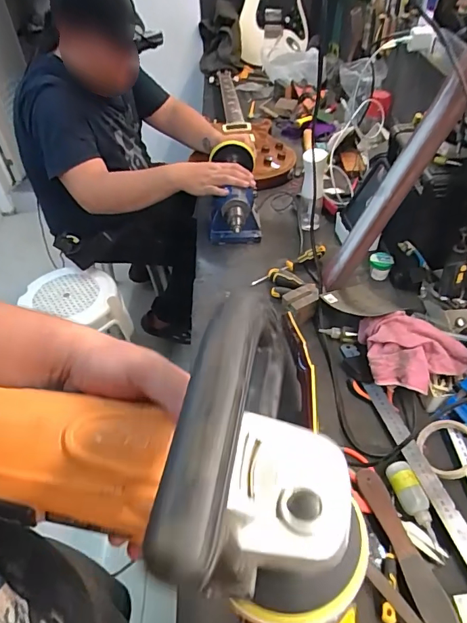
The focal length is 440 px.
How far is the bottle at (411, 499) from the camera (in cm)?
62.3
